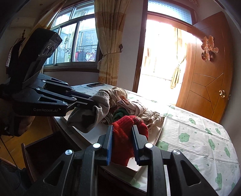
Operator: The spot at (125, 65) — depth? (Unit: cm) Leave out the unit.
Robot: 118.2
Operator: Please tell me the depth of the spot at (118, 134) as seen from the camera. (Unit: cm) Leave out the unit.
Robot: 10.4
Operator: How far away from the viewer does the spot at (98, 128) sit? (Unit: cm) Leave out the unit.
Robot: 26.7
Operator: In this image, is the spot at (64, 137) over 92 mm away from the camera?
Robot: yes
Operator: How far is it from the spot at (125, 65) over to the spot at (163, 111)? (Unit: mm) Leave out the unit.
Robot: 943
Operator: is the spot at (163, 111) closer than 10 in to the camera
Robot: no
